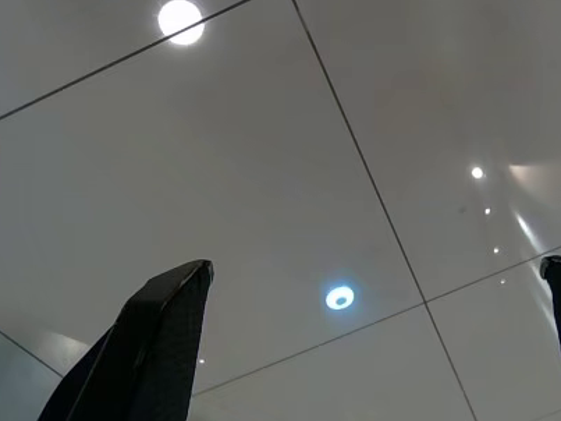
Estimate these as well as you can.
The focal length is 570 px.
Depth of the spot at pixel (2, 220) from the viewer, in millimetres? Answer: 823 millimetres.
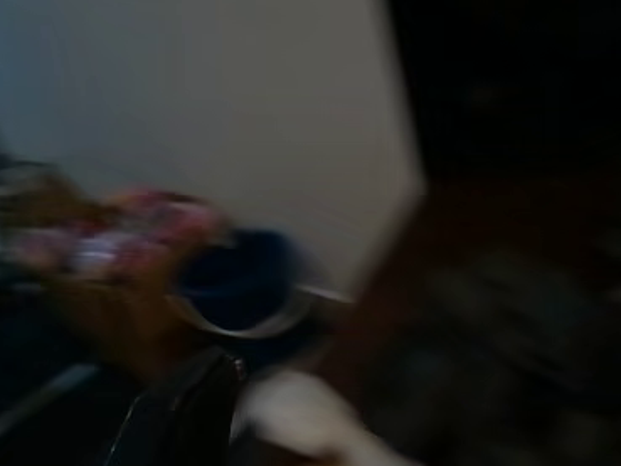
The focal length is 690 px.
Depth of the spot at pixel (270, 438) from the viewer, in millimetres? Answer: 420 millimetres.
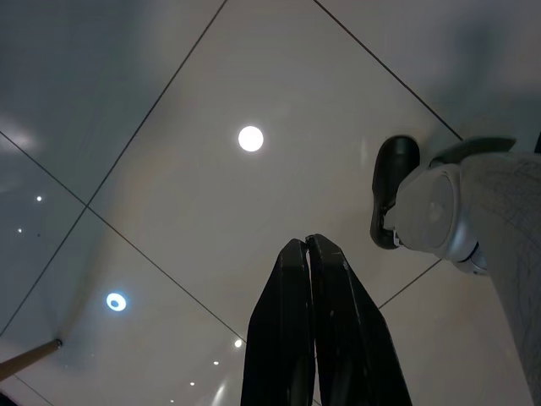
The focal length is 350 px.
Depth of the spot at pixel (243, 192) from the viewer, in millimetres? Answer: 660 millimetres.
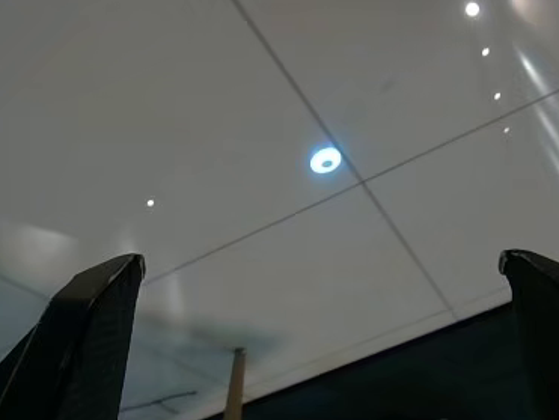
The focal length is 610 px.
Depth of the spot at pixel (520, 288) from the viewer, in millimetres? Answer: 109 millimetres.
